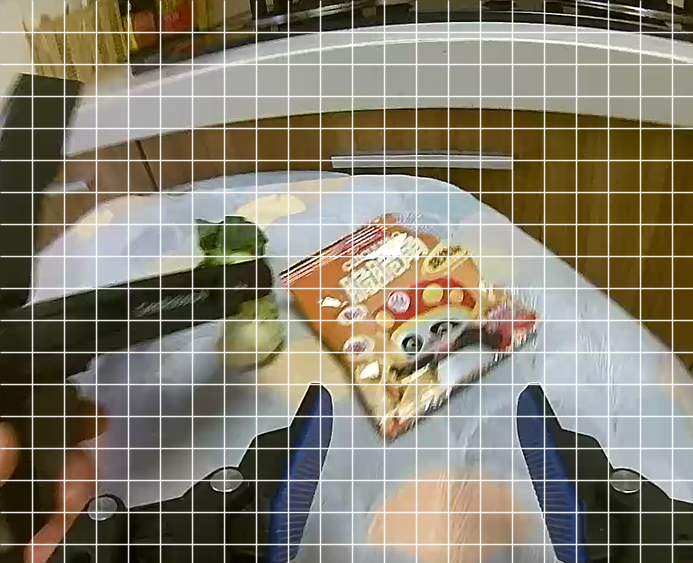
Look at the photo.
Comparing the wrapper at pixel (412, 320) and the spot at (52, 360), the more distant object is the wrapper at pixel (412, 320).
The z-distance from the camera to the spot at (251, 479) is 84 mm.
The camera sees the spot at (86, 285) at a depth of 306 mm.
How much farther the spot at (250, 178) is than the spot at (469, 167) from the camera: 49 mm.
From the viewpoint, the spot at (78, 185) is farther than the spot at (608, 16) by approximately 153 mm.
